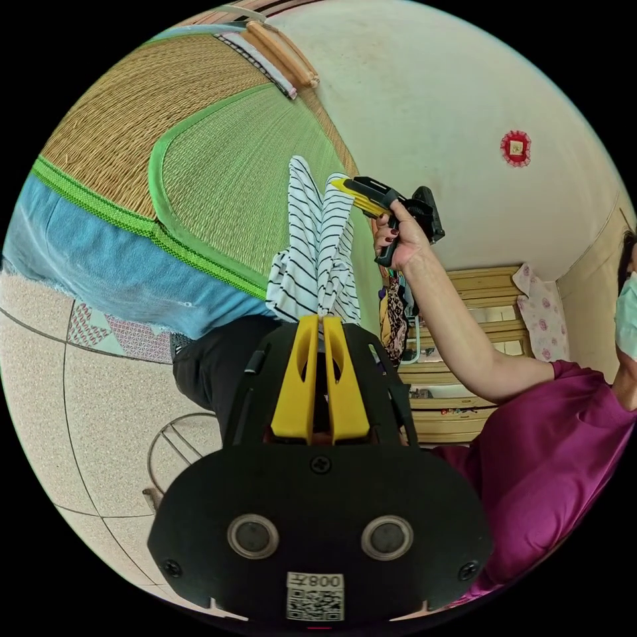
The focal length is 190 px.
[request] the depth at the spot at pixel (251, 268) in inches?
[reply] 7.4 inches
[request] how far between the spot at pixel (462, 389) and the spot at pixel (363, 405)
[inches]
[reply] 74.3 inches
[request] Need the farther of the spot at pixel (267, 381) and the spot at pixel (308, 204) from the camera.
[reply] the spot at pixel (308, 204)
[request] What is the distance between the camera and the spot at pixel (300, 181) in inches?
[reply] 10.8 inches
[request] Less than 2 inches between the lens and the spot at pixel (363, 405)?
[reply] nope
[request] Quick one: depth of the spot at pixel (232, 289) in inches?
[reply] 7.0 inches
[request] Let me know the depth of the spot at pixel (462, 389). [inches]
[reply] 53.1 inches
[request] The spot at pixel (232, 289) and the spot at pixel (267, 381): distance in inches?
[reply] 5.3 inches
